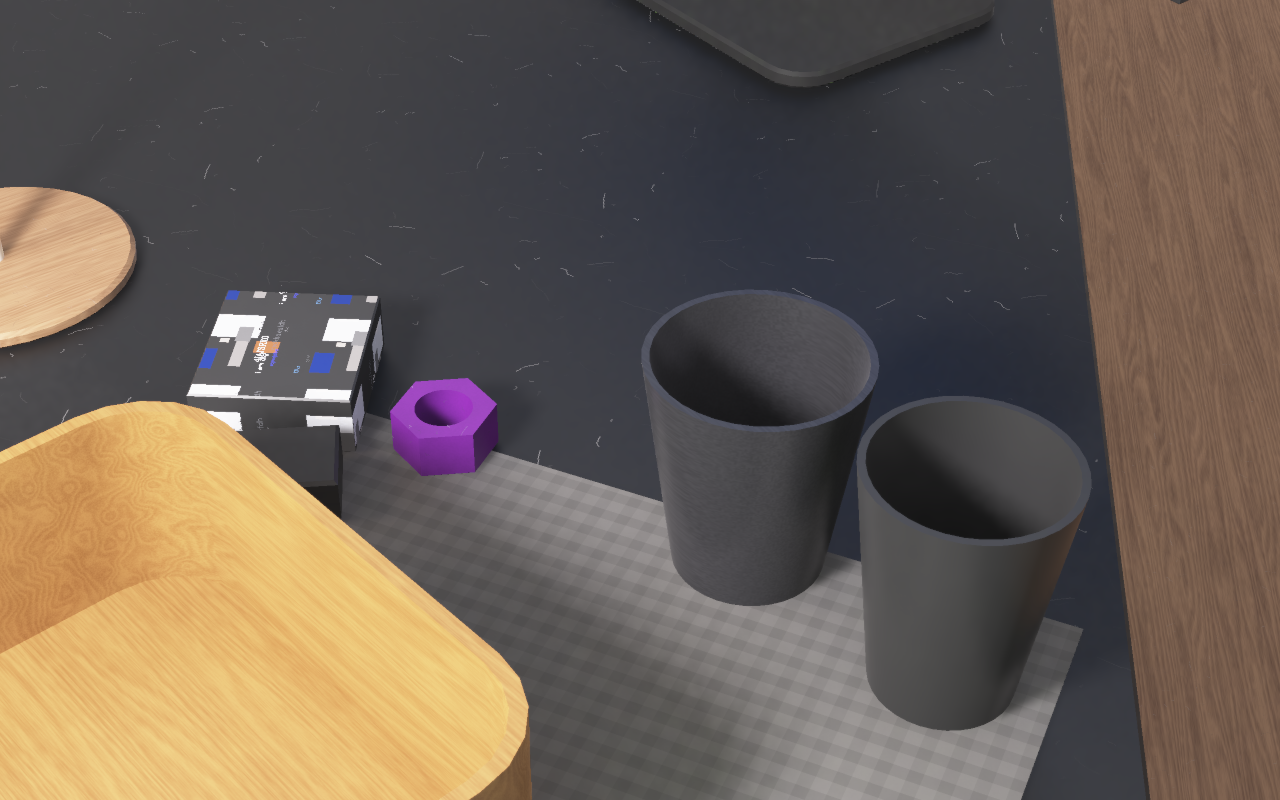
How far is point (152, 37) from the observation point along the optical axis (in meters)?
1.086

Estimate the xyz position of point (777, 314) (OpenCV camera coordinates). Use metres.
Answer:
(0.053, -0.033, 0.722)

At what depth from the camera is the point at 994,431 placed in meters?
0.665

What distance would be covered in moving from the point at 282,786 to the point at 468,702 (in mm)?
88

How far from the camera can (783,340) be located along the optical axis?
72.6 centimetres

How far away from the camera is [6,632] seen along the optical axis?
2.267 feet

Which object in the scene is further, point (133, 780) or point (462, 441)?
point (462, 441)

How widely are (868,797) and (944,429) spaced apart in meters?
0.131

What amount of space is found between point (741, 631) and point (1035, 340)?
237 mm

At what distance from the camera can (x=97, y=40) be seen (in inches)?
42.60

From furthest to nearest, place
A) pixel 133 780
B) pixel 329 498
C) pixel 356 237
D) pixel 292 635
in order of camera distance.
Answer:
pixel 356 237
pixel 329 498
pixel 292 635
pixel 133 780

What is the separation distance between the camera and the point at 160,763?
653 millimetres

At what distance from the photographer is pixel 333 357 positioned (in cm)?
79.8

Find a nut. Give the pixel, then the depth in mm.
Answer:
[444,426], 774 mm

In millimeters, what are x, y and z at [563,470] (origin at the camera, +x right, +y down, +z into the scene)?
(-32, 29, 786)

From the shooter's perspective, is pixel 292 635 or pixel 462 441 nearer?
pixel 292 635

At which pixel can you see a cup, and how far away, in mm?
[755,478], 670 mm

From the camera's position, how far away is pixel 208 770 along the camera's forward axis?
0.651 meters

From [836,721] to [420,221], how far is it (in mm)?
376
